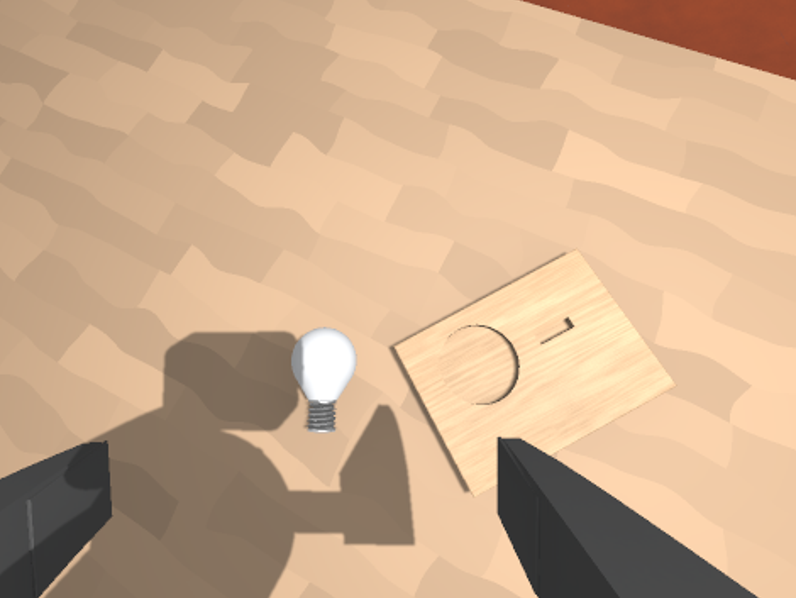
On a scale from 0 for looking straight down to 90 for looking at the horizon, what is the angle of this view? Roughly 11 degrees
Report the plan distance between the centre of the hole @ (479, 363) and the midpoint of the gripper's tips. Roughly 0.064 m
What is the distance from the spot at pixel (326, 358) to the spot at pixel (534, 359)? Roughly 0.098 m
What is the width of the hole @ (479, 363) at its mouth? Roughly 0.037 m
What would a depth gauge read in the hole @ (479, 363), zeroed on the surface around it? Roughly 0.006 m
